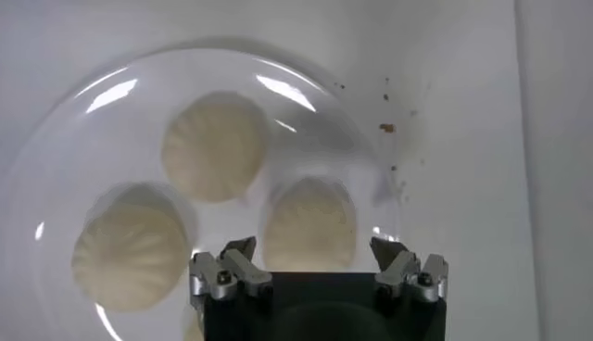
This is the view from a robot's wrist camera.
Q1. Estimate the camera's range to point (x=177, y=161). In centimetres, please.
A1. That's 24.9 centimetres.

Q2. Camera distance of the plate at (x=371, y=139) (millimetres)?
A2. Estimated at 278 millimetres.

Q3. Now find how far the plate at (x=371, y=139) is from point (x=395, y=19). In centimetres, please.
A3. Approximately 11.7 centimetres.

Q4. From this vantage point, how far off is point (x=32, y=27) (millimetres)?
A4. Close to 242 millimetres.

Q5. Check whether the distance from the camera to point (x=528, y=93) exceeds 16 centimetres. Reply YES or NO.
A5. YES.

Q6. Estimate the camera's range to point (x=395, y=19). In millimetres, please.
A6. 286 millimetres, roughly.

